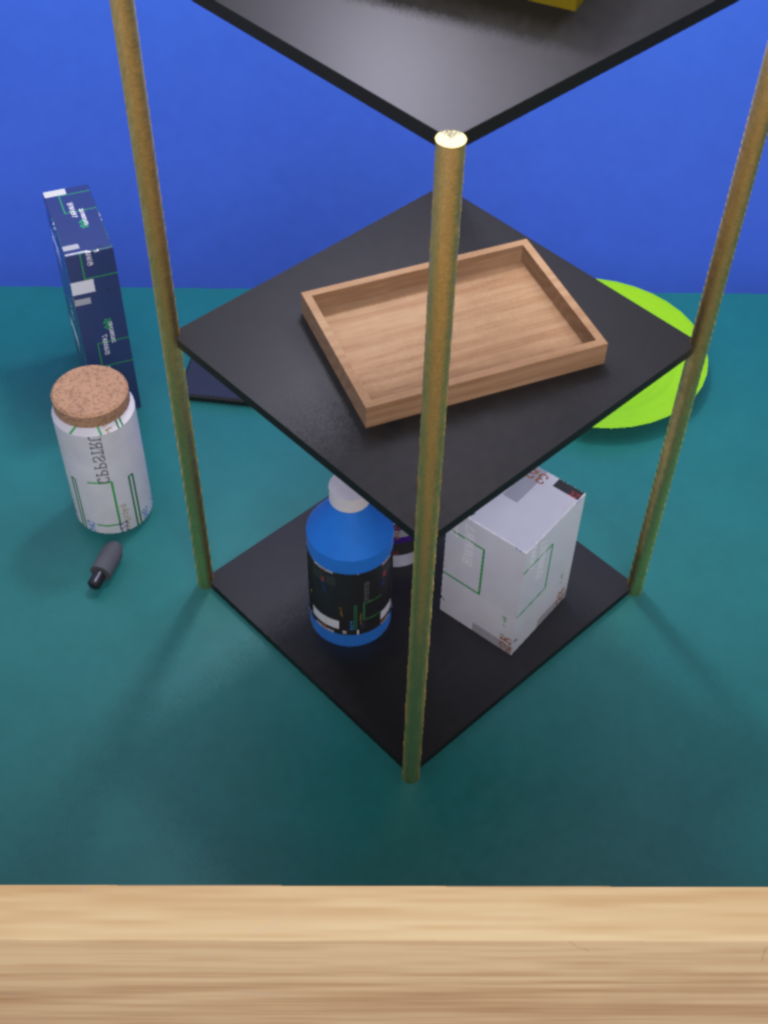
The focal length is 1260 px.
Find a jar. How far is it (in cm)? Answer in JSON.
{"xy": [101, 448], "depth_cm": 99.3}
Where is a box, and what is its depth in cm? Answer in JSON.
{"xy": [90, 282], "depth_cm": 105.7}
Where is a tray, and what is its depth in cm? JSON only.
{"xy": [490, 332], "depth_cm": 84.2}
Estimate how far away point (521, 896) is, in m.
0.45
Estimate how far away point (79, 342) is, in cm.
114.6
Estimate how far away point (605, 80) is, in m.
1.39
